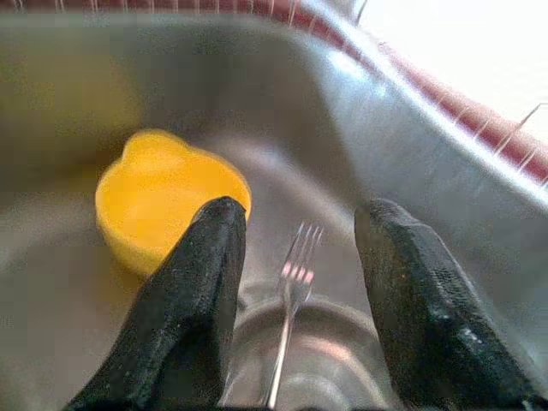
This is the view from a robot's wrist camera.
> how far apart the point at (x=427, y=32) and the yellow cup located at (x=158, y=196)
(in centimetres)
29.0cm
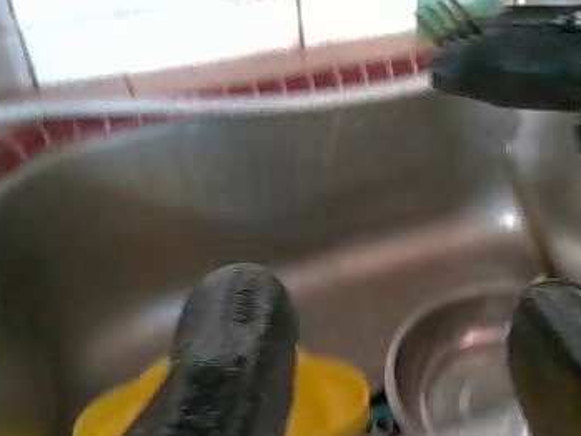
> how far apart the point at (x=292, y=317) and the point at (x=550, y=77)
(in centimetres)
17.0cm
